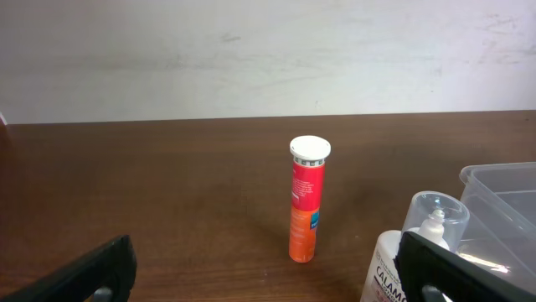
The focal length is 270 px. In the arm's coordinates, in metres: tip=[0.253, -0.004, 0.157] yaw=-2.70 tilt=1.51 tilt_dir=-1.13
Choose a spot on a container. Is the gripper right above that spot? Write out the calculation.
Container: pixel (497, 244)
Going straight down, the gripper lands: below the picture
Offset right in the picture ~ 0.203 m
Offset up in the picture ~ 0.102 m
Picture right, in the arm's axes = (cos(yaw), sin(yaw)) = (cos(-2.70), sin(-2.70)) = (-0.904, -0.427)
Picture up, in the arm's axes = (-sin(yaw), cos(yaw)) = (0.427, -0.904)
Move = offset right * picture right + offset up * picture up = 0.203 * (-0.904, -0.427) + 0.102 * (0.427, -0.904) = (-0.140, -0.179) m
New position = tip + move = (0.253, -0.004) + (-0.140, -0.179) = (0.113, -0.183) m
Distance to move = sqrt((-0.140)**2 + (-0.179)**2) = 0.227 m
Lined up (within 0.02 m)? 0.227 >= 0.02, so no
